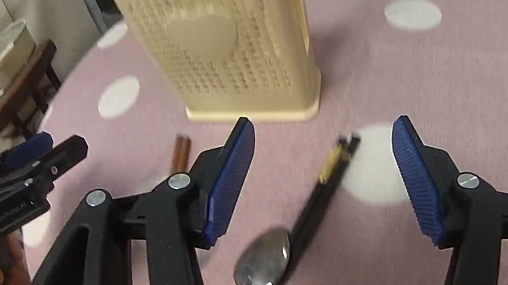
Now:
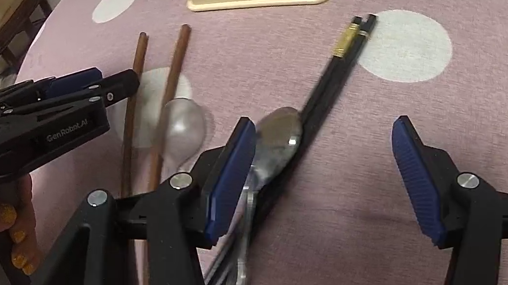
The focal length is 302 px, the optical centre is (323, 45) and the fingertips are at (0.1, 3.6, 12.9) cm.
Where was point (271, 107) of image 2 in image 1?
[266, 224]
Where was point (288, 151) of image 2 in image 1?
[281, 265]
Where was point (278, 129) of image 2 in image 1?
[273, 242]
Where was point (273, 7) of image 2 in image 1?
[264, 123]
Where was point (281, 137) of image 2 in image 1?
[276, 248]
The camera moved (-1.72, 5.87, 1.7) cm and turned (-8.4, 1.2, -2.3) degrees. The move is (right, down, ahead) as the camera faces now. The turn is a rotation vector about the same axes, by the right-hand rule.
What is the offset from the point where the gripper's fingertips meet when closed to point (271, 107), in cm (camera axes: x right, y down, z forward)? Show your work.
Same point in image 1: (266, 224)
Lens distortion: too large to triangulate
Estimated depth ≈ 17.9 cm
Right of the camera = (x − centre x) × depth ÷ focal length = (271 − 323) × 17.9 ÷ 302 = -3.1 cm
Down from the camera = (y − centre y) × depth ÷ focal length = (107 − 45) × 17.9 ÷ 302 = 3.7 cm
From the fingertips = (right, down, depth) − fingertips = (-3.1, 3.7, 17.9) − (0.1, 3.6, 12.9) = (-3.2, 0.1, 5.0) cm
Would closing now pinch that exact spot? no
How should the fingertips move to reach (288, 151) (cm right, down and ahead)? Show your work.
Same point in image 1: (281, 265)
Lens distortion: too large to triangulate
Estimated depth ≈ 14.5 cm
Right of the camera ≈ -1.7 cm
Down from the camera ≈ 5.4 cm
From the fingertips = (right, down, depth) − fingertips = (-1.7, 5.4, 14.5) − (0.1, 3.6, 12.9) = (-1.8, 1.8, 1.6) cm
Would closing now pinch that exact spot? no
